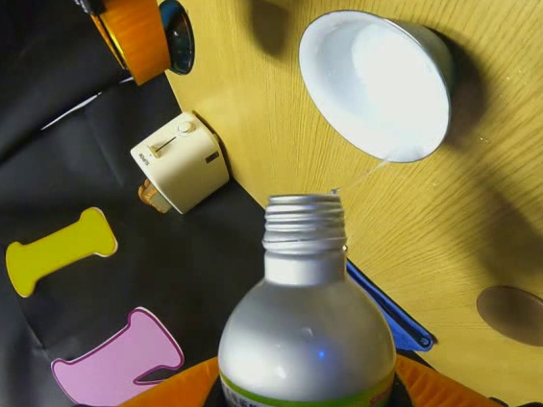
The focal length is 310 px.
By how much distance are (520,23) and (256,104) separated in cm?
31.7

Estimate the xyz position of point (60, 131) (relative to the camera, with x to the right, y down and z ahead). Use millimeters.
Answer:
(-549, -213, 636)

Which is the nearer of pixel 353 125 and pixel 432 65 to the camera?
pixel 432 65

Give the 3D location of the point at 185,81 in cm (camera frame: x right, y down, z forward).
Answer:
(-16.3, -25.7, 51.5)

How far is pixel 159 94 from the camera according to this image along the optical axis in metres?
0.68

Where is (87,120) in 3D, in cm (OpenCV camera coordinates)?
(-46.4, -23.8, 64.7)

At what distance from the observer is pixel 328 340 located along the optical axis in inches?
2.99

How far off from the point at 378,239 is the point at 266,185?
0.891ft

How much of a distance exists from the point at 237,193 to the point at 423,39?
662 millimetres

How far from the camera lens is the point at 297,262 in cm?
8.7

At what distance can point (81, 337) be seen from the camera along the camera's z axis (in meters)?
0.50

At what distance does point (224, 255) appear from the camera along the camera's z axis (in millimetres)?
646

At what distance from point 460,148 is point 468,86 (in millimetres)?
49

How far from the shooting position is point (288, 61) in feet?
0.79

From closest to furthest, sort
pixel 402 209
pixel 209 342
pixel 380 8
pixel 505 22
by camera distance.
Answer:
pixel 505 22 < pixel 380 8 < pixel 402 209 < pixel 209 342

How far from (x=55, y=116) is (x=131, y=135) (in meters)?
0.23

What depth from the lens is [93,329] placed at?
510 mm

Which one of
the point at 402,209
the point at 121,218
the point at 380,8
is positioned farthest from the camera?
the point at 121,218

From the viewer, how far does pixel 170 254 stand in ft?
2.09

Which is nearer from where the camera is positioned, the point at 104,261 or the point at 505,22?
the point at 505,22

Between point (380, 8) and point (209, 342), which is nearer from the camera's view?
point (380, 8)

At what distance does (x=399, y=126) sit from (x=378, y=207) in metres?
0.17

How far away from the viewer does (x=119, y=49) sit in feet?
0.48
